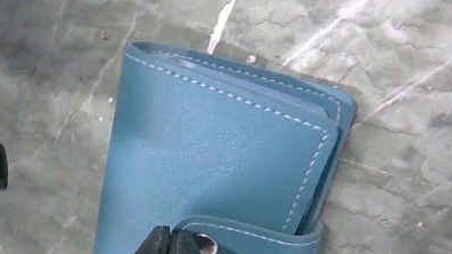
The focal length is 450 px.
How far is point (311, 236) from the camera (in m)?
0.140
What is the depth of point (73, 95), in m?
0.188
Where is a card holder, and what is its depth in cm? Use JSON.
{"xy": [225, 148], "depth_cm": 14.2}
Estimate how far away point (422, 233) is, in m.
0.137
